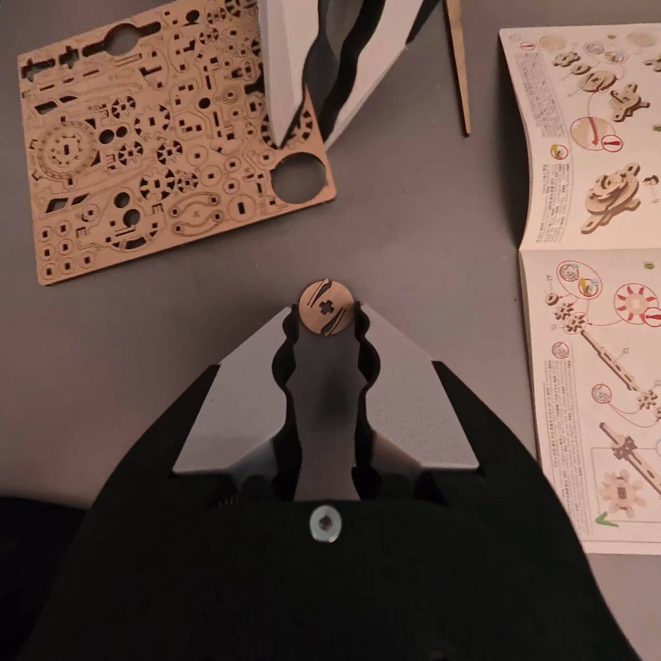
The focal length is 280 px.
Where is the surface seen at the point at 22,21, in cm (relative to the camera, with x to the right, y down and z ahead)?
(-21.4, -21.4, 19.3)

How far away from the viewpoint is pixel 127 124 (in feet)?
0.572

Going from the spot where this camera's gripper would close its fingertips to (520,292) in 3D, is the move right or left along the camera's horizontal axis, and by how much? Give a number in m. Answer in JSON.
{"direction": "right", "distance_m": 0.107}

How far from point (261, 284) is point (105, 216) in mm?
104

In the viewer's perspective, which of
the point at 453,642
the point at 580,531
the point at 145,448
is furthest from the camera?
the point at 580,531

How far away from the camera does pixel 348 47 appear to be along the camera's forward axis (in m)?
0.133

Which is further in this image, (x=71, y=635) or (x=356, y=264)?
(x=356, y=264)

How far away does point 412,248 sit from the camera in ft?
0.525

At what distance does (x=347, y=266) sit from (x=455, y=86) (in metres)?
0.135

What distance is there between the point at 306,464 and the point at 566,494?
130mm

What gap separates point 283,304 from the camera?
0.159 m

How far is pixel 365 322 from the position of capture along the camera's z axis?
0.119m

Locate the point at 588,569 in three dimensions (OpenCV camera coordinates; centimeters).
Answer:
(4.4, 4.1, 4.8)

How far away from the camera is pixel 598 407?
0.142 meters

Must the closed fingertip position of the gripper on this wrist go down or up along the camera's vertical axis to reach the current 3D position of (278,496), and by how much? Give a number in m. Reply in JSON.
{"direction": "down", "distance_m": 0.099}

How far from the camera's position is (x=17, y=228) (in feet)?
0.559

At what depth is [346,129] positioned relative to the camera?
172 mm

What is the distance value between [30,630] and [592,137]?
358mm

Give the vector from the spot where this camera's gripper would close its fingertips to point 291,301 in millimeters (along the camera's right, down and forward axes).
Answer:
(-21, -3, 5)

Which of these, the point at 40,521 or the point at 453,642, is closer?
the point at 453,642

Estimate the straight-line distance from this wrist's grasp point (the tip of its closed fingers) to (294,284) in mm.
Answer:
24

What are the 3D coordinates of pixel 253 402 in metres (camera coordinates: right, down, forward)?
(-0.022, 0.021, 0.079)

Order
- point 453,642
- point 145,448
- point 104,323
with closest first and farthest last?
point 453,642 < point 145,448 < point 104,323

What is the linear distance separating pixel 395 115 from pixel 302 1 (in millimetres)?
83

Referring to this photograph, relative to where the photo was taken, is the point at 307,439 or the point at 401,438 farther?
the point at 307,439

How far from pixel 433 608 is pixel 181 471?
0.054m

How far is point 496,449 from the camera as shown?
67mm
